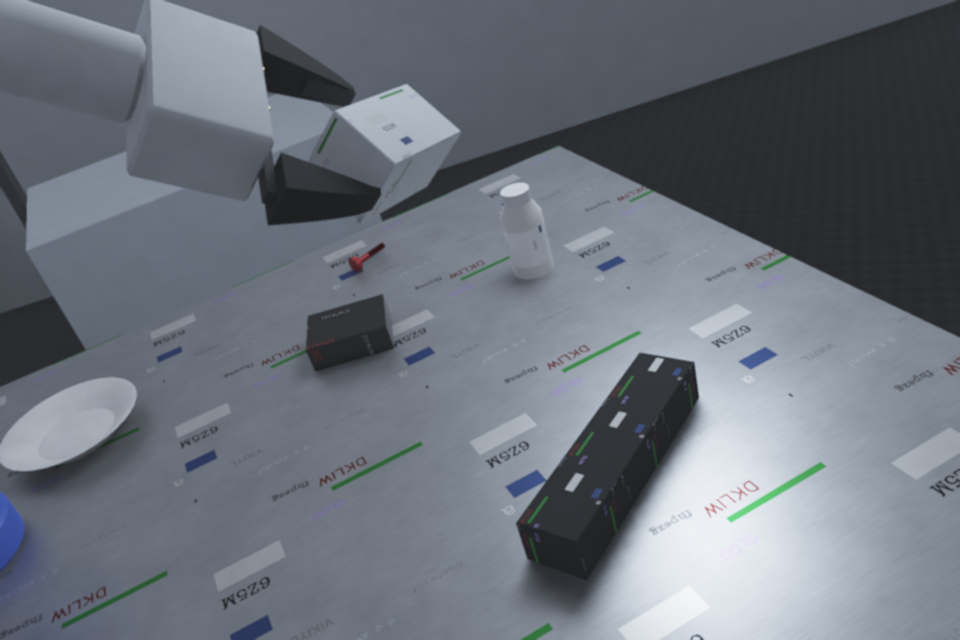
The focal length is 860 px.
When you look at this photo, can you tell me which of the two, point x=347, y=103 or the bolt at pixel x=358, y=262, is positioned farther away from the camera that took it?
The bolt at pixel x=358, y=262.

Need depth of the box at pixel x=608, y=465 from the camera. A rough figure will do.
606mm.

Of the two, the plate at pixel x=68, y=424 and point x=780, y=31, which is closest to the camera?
The plate at pixel x=68, y=424.

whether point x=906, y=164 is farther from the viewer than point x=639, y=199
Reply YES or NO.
YES.

